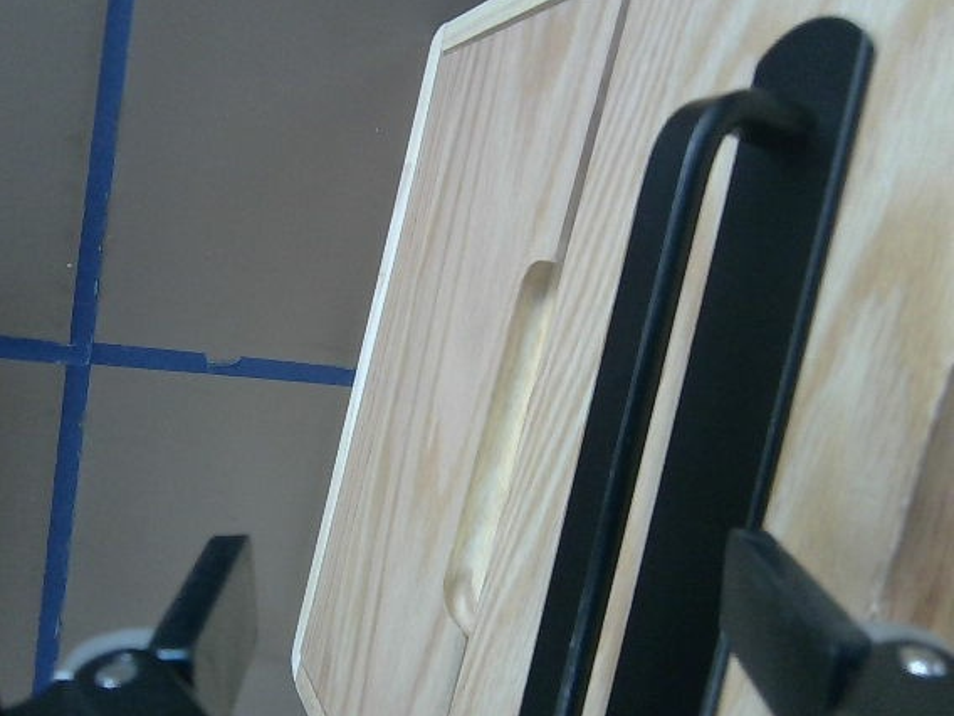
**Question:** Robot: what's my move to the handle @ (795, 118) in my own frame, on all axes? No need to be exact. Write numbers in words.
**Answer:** two inches to the right, then three inches up, then one inch forward

